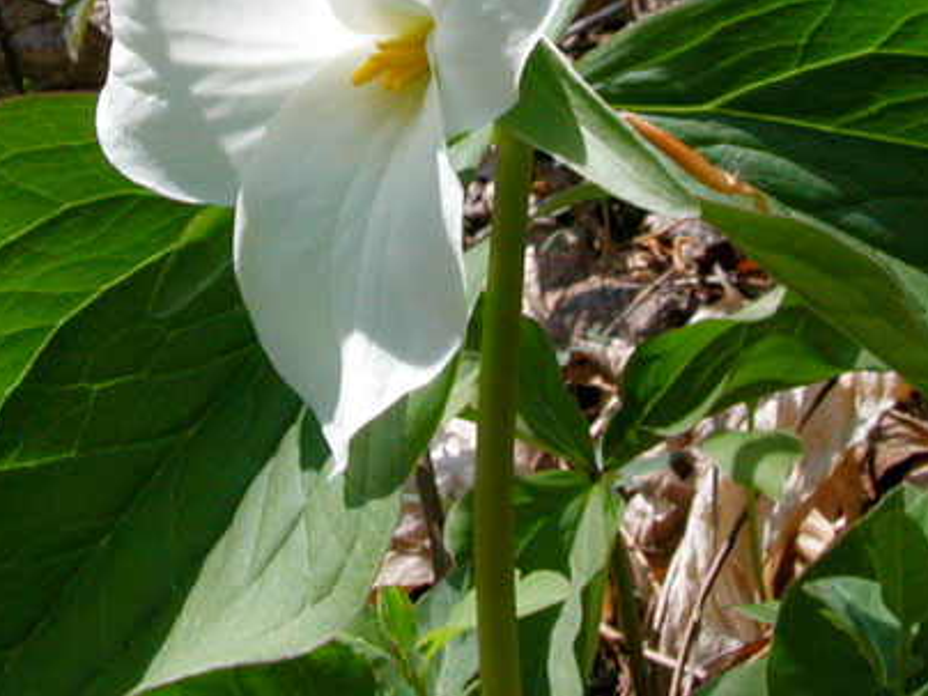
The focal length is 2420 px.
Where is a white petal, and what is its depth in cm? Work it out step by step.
Pixel: (352, 249)
Endpoints: (343, 79), (343, 465)
Apparent size = 465 - 79 = 386 px
Actual size ≈ 4.5 cm
Distance = focal length * actual size / apparent size = 2420 * 4.5 / 386 = 28.2 cm
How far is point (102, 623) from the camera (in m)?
0.30
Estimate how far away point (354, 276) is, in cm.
28.3
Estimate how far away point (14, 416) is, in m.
0.31
